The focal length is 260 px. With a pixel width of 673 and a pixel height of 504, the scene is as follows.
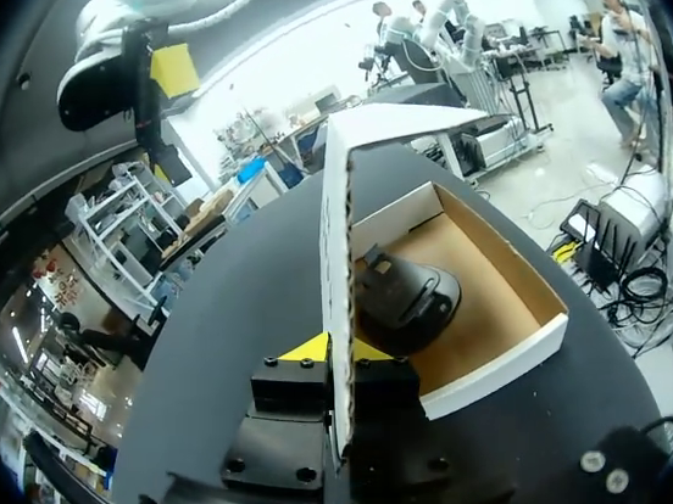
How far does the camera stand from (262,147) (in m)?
4.301

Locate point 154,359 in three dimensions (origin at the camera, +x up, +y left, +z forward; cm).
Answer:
(-24.4, 40.3, 42.8)

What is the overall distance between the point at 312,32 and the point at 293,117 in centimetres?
168.5

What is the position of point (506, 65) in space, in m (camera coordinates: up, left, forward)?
(2.808, -2.596, 2.445)

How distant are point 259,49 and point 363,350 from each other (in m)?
4.886

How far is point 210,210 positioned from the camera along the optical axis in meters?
1.386

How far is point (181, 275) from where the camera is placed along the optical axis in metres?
2.944

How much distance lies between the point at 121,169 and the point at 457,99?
153.15 inches

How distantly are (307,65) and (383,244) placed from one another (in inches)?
182.70

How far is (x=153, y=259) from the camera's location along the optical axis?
8.668 feet

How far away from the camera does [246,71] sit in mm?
3551

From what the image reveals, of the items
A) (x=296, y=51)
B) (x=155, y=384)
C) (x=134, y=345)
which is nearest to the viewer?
(x=155, y=384)

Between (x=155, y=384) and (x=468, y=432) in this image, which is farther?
(x=155, y=384)

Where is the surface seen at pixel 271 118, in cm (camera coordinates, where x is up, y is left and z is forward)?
(244.8, 119.7, 415.7)

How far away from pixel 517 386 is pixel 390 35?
1471 mm

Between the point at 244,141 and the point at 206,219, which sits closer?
the point at 206,219

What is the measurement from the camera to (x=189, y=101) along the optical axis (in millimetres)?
3635

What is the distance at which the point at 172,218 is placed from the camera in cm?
324.2

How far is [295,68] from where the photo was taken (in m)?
3.608

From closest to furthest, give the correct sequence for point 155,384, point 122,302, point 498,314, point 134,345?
point 498,314
point 155,384
point 134,345
point 122,302

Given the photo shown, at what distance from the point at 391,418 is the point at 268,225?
1.894 feet

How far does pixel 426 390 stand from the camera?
0.487 feet

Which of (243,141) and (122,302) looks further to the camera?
(243,141)
